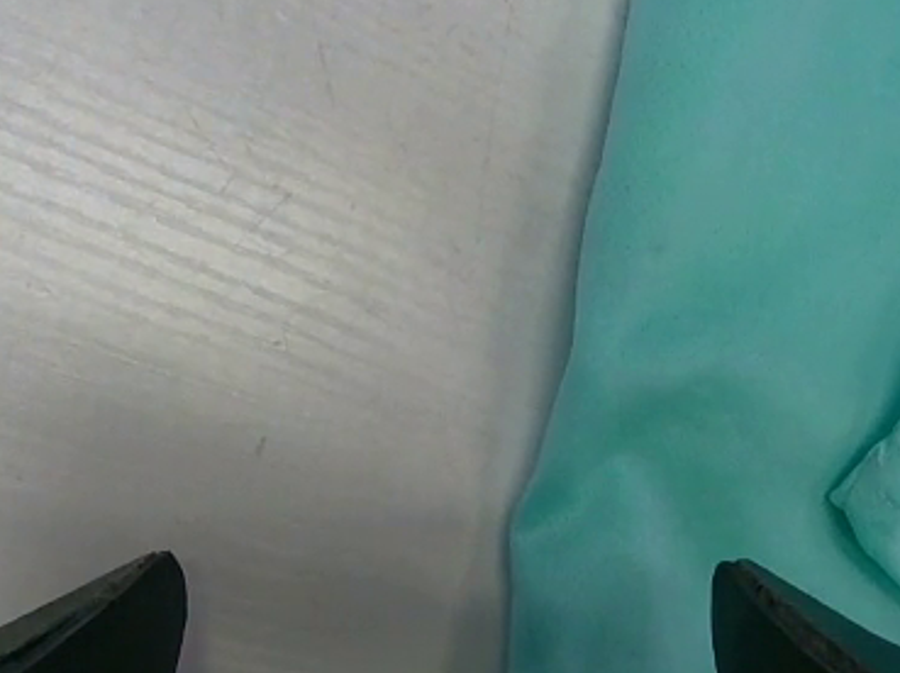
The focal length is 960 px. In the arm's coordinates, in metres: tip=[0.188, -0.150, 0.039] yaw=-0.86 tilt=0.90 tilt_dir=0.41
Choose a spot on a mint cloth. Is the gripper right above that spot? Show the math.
Mint cloth: at (871, 57)
Going straight down, the gripper lands at: (408, 550)
Gap right in the picture ≈ 0.093 m
Gap up in the picture ≈ 0.096 m
Picture right, in the arm's axes = (cos(yaw), sin(yaw)) = (cos(-0.86), sin(-0.86)) = (0.652, -0.758)
Picture up, in the arm's axes = (-sin(yaw), cos(yaw)) = (0.758, 0.652)
Move = gap right × picture right + gap up × picture up = 0.093 × (0.652, -0.758) + 0.096 × (0.758, 0.652) = (0.133, -0.008) m
Goal = tip + move = (0.188, -0.150) + (0.133, -0.008) = (0.321, -0.158) m
Distance to move = √(0.133² + (-0.008)²) = 0.133 m
Lined up (within 0.02 m)? 0.133 ≥ 0.02, so no
